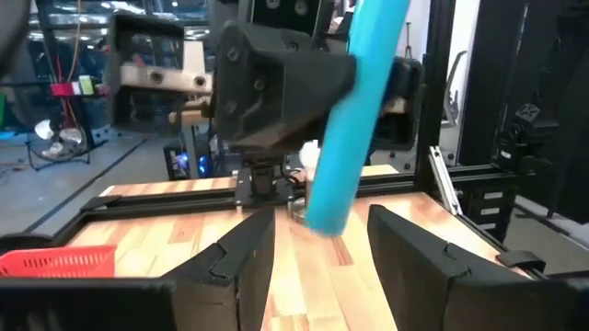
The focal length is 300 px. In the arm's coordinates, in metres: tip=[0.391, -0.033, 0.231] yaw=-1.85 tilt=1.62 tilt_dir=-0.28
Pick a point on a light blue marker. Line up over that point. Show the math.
Light blue marker: at (379, 15)
Going straight down, the gripper lands at: (323, 220)
Offset right in the picture ≈ 0.023 m
Offset up in the picture ≈ 0.004 m
Picture right, in the arm's axes = (cos(yaw), sin(yaw)) = (cos(-1.85), sin(-1.85)) = (-0.276, -0.961)
Picture up, in the arm's axes = (-sin(yaw), cos(yaw)) = (0.961, -0.276)
Move = offset right × picture right + offset up × picture up = 0.023 × (-0.276, -0.961) + 0.004 × (0.961, -0.276) = (-0.003, -0.023) m
Target = tip + move = (0.391, -0.033) + (-0.003, -0.023) = (0.388, -0.056) m
Length of the move = √((-0.003)² + (-0.023)²) = 0.023 m
Lined up to begin with (within 0.02 m)? 0.023 ≥ 0.02, so no
